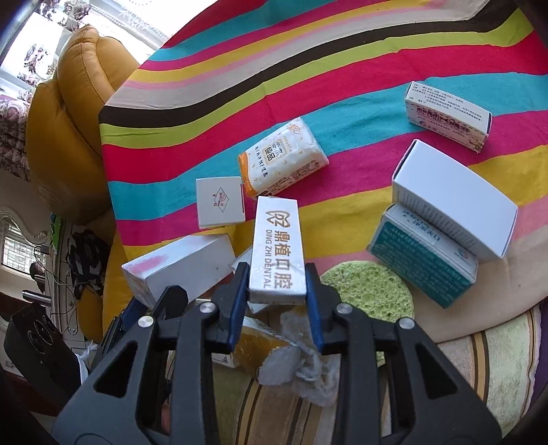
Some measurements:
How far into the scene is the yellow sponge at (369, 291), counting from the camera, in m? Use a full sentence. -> From the lens, the yellow sponge at (369, 291) is about 0.119 m away.
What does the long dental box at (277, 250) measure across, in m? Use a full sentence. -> For the long dental box at (277, 250), the width is 0.029 m.
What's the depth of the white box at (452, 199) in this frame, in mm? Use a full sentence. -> The white box at (452, 199) is at a depth of 84 mm.
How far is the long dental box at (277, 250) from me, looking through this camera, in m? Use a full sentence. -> The distance between the lens and the long dental box at (277, 250) is 0.120 m.
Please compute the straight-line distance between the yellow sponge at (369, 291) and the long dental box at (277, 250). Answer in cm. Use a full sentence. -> distance from the yellow sponge at (369, 291) to the long dental box at (277, 250) is roughly 6.5 cm
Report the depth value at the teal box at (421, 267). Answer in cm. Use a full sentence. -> The teal box at (421, 267) lies at roughly 9.5 cm from the camera.
